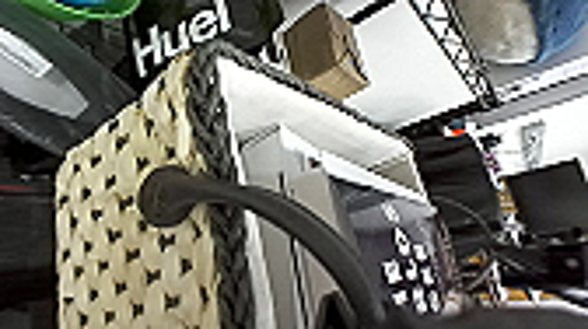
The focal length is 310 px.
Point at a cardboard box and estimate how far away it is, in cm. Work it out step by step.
Location: (323, 43)
Edges: (295, 22), (360, 87)
Span in the image = √((360 − 295)² + (87 − 22)²) = 92 px
Physical span ≈ 19.6 cm
Depth = focal length × physical span ÷ span in the image = 310 × 19.6 ÷ 92 = 66.0 cm
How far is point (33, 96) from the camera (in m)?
0.362
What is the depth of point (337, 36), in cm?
63.5
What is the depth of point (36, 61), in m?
0.370
